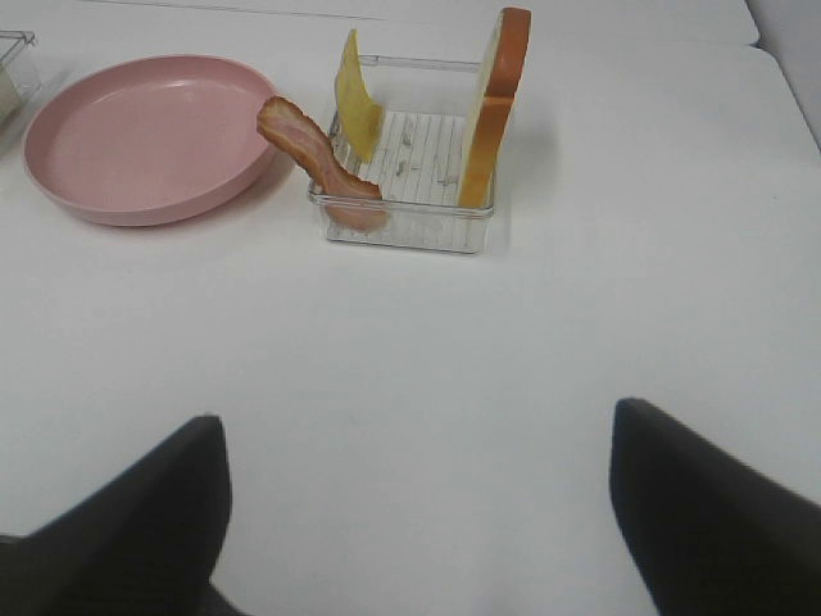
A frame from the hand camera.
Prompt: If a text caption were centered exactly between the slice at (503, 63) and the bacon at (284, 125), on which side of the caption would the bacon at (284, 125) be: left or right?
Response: left

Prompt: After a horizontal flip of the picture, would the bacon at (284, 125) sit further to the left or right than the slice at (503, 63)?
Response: right

